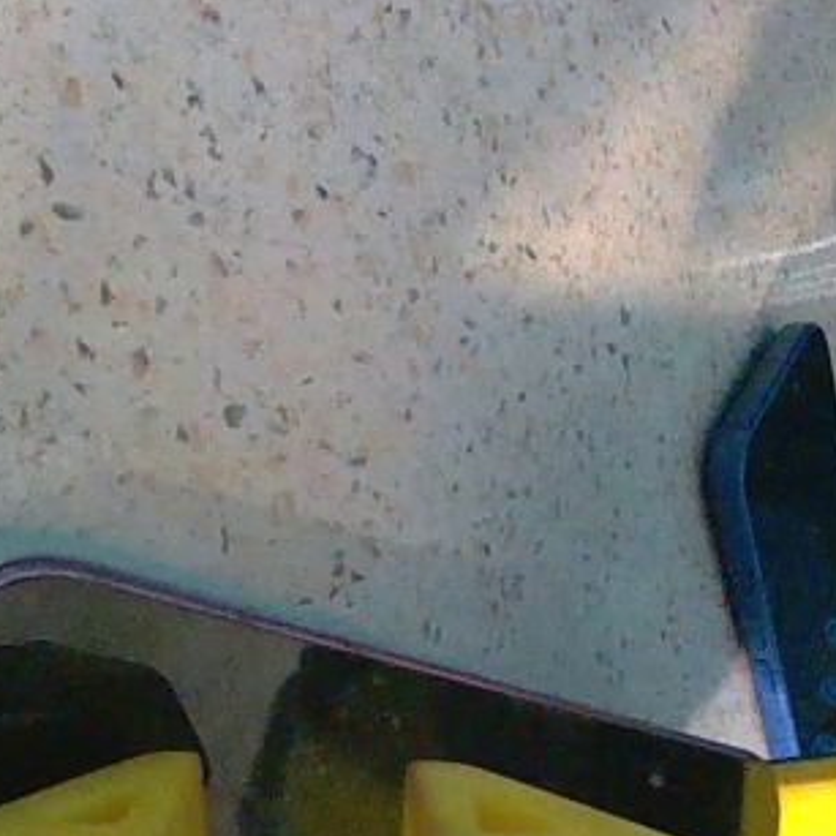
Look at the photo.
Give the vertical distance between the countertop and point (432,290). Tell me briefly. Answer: Point (432,290) is 0.000 m above the countertop.
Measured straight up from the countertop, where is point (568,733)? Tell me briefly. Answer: Relative to the countertop, the height of point (568,733) is 0.021 m.
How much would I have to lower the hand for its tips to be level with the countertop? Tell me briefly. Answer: The tool tip's height over the countertop is 0.027 m.
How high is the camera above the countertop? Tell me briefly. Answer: The lens's height over the countertop is 0.089 m.
